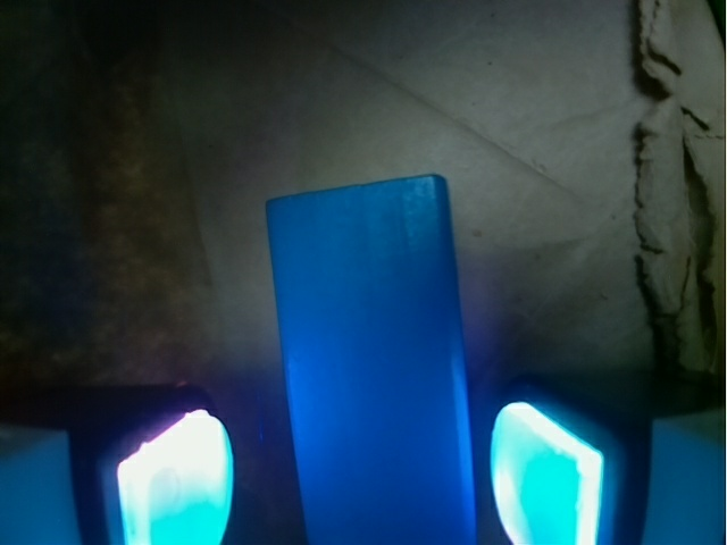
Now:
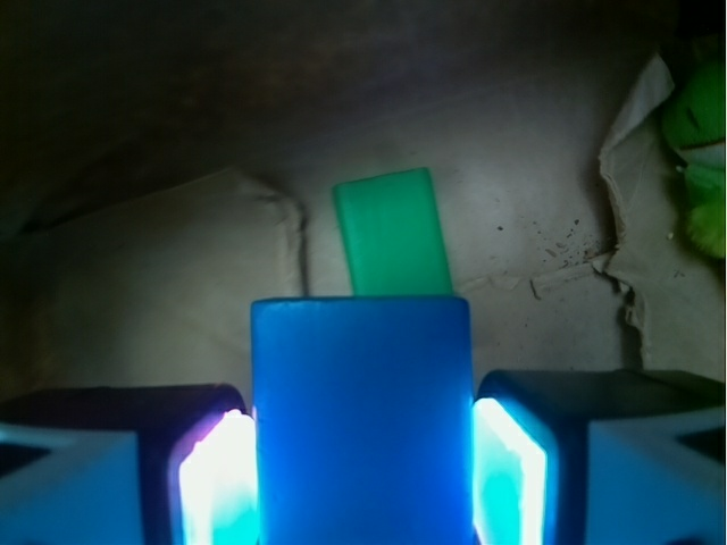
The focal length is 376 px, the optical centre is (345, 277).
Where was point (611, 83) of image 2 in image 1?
out of view
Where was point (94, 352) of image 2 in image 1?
[236, 150]
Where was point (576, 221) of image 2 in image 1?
out of view
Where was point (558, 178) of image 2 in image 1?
out of view
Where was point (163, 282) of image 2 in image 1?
[372, 25]
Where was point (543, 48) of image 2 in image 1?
out of view
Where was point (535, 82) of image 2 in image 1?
out of view
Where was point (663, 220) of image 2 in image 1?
out of view
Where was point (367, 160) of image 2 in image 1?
out of view
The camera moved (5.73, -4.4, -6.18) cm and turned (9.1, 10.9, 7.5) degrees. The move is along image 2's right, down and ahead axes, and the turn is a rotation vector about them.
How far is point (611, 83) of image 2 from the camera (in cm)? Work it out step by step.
Match in image 1: out of view, so can't triangulate
Depth ≈ 12.5 cm
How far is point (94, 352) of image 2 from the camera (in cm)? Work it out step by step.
Match in image 1: (236, 150)
Lens distortion: too large to triangulate
Depth ≈ 15.2 cm
